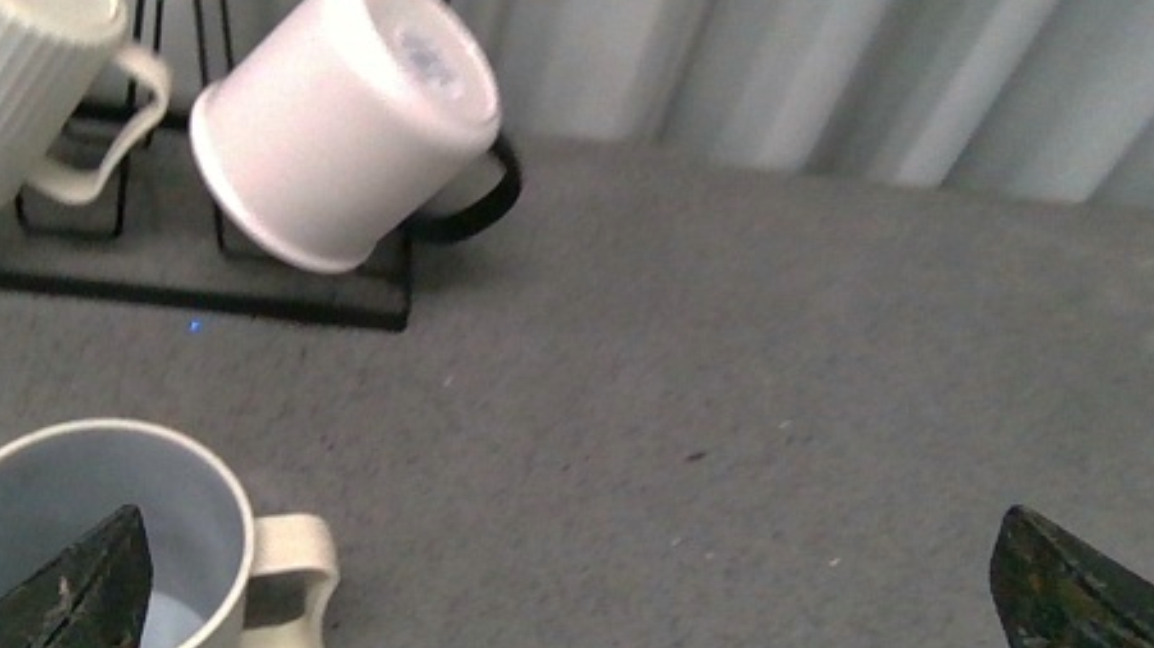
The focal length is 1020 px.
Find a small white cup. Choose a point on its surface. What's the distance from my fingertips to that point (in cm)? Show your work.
Where the fingertips would meet: at (549, 533), depth ≈ 10.0 cm
Small white cup: at (362, 101), depth ≈ 35.9 cm
Ahead = object depth - fingertip depth = 35.9 - 10.0 = 25.9 cm
Right of the fingertips ≈ -4.6 cm
Down from the fingertips ≈ -9.4 cm
Straight-line distance = sqrt(ahead^2 + right^2 + down^2) = sqrt(25.9^2 + (-4.6)^2 + (-9.4)^2) = 27.9 cm
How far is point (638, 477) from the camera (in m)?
0.45
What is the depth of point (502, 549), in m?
0.41
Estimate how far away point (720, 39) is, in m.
0.64
